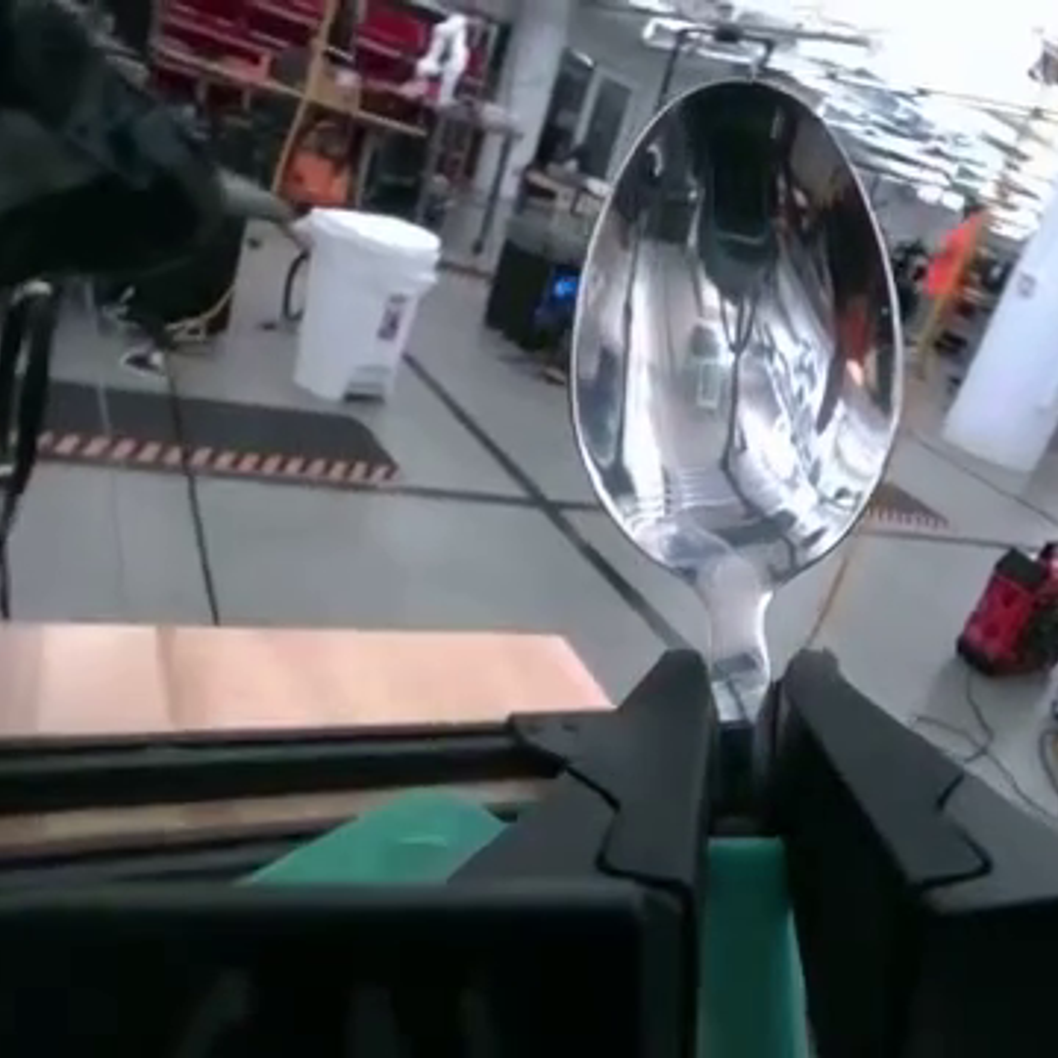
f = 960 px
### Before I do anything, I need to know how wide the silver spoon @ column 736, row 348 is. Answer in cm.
3.9

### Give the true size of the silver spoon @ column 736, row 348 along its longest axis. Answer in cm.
7.3

